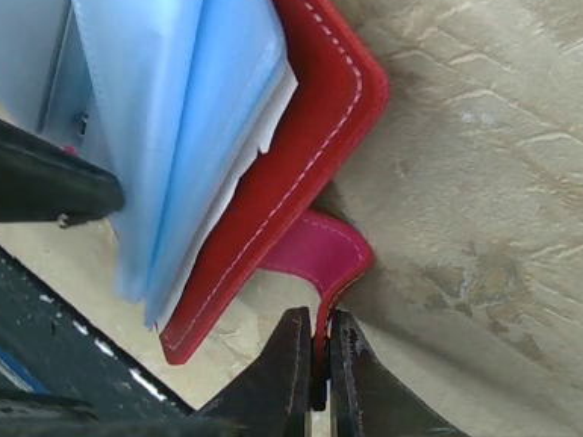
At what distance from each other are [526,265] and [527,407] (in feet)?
0.122

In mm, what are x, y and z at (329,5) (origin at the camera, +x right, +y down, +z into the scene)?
(7, -39, 112)

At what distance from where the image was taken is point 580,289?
0.117 metres

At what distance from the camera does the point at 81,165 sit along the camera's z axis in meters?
0.145

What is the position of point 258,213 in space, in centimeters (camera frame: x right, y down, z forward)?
(-0.7, -0.1, 12.7)

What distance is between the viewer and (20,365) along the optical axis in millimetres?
280

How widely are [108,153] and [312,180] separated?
66 millimetres

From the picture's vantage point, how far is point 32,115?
0.591 ft

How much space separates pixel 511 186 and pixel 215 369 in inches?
4.81

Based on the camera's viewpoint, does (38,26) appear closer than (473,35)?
No

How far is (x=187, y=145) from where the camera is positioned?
0.439 ft

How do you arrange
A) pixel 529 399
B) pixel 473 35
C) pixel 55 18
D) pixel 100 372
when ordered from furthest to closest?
pixel 100 372 → pixel 55 18 → pixel 529 399 → pixel 473 35

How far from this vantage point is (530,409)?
0.439 ft

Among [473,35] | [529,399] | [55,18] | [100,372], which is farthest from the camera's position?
[100,372]

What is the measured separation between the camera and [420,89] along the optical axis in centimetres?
12.2

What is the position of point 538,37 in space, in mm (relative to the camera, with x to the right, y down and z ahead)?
(44, -32, 105)

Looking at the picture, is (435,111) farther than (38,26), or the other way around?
(38,26)

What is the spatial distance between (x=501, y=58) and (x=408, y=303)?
0.061 m

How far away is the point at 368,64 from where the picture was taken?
0.350 feet

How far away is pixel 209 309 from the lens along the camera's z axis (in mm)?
145

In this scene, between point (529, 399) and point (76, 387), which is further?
point (76, 387)

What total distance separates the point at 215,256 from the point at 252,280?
0.035 m

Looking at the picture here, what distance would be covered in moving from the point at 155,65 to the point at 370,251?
0.210 feet
